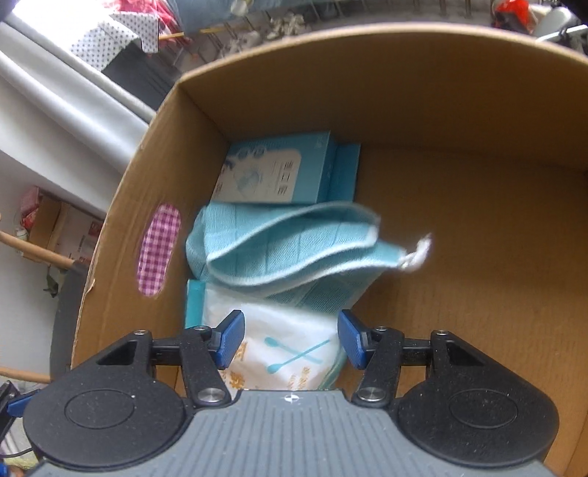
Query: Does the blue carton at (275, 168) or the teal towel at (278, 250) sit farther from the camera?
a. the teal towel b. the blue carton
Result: b
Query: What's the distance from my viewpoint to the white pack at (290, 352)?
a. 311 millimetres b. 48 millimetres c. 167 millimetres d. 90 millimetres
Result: c
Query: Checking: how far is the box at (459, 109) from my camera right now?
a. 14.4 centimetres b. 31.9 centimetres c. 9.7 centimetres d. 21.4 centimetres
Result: a
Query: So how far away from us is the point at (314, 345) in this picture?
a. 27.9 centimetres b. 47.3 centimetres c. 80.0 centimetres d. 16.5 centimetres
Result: d
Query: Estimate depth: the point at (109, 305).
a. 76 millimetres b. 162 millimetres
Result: b
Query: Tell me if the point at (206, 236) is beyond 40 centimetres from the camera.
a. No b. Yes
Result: a
